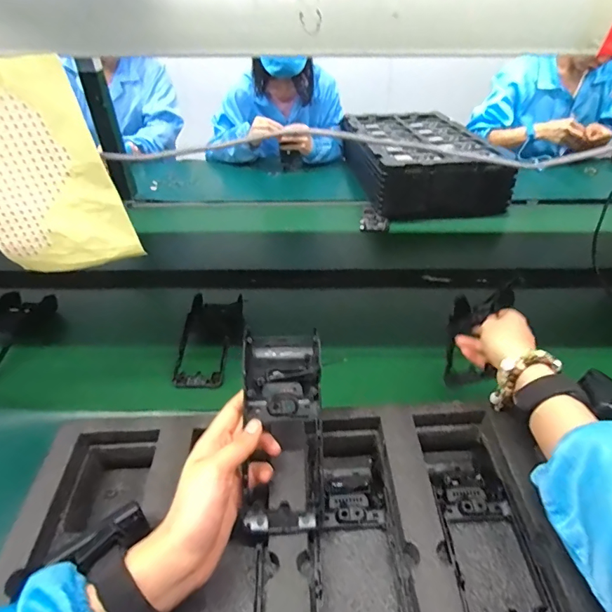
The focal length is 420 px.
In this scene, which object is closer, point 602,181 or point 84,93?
point 84,93

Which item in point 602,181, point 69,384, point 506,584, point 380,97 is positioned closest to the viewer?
point 506,584

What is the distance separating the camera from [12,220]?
1.241 ft

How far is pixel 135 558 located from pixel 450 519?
0.884 feet

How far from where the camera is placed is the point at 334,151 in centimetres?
126.2

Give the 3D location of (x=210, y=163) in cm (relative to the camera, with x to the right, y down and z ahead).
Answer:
(-30.0, -45.2, 131.3)

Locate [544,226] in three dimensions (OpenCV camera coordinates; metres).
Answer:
(0.570, -0.191, 0.973)

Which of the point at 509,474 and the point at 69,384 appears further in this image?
the point at 69,384

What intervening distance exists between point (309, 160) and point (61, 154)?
0.961 m

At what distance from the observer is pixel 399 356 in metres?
0.646

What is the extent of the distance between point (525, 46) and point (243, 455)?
377 millimetres

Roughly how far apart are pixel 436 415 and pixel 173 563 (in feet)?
0.952

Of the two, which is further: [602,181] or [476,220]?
[602,181]

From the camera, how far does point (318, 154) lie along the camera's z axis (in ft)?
4.030

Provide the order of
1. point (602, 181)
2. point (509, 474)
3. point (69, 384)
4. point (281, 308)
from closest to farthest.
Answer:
point (509, 474) < point (69, 384) < point (281, 308) < point (602, 181)

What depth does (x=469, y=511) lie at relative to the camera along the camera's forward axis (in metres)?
0.394

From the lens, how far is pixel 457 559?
37.4 cm

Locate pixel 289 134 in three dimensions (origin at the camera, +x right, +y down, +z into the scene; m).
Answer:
(-0.046, -0.488, 1.166)

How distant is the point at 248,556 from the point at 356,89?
2.059 meters

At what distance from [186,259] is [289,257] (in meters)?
0.263

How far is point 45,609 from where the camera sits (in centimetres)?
27.8

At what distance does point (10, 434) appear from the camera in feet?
1.708

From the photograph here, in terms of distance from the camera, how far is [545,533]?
363 millimetres
